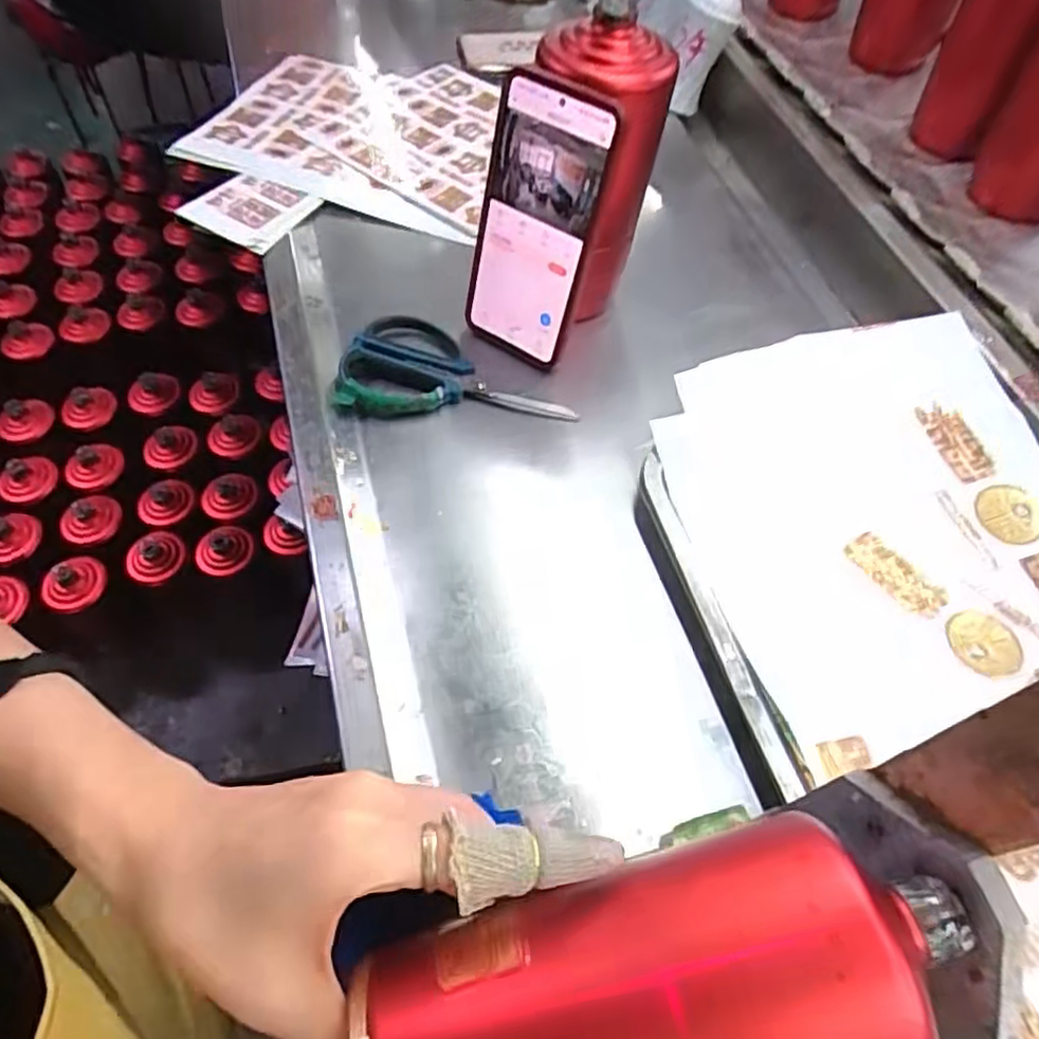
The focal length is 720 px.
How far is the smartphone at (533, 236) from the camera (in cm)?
46.8
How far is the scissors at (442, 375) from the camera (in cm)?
49.9
